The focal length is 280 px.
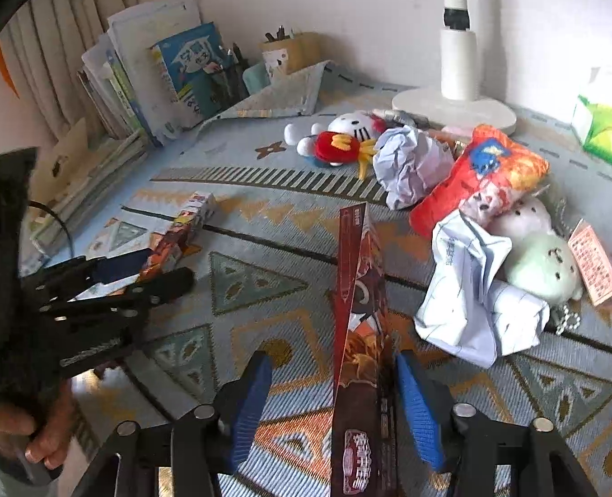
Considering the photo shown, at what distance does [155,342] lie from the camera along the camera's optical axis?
158mm

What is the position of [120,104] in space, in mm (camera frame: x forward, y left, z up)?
(405, 364, 294)

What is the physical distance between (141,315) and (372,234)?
135 mm

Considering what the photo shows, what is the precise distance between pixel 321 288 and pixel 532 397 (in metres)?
0.13

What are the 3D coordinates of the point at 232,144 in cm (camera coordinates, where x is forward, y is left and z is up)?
(34.5, 9.7, 13.9)

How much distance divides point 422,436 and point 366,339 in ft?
0.16

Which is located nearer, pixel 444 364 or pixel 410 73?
pixel 444 364

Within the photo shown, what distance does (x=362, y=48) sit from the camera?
36.4cm

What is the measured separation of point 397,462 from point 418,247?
119 millimetres

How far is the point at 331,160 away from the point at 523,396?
0.634ft

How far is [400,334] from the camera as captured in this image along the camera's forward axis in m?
0.12

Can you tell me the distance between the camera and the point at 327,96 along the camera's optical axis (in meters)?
0.39

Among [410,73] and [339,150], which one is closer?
[339,150]

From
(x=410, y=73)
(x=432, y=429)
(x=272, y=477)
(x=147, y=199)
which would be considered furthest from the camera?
(x=410, y=73)

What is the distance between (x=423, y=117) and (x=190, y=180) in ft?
0.84

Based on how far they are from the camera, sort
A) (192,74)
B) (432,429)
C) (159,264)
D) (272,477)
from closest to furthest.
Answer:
(432,429) → (272,477) → (159,264) → (192,74)

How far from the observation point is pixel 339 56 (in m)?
0.39

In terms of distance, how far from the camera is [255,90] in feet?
1.44

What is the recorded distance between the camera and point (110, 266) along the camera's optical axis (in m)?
0.17

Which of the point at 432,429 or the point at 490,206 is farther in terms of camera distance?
the point at 490,206

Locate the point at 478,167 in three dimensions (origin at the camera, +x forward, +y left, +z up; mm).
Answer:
(124, -89, 46)

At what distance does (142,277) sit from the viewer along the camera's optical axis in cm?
17.7

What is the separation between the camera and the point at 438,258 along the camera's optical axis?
0.11 m
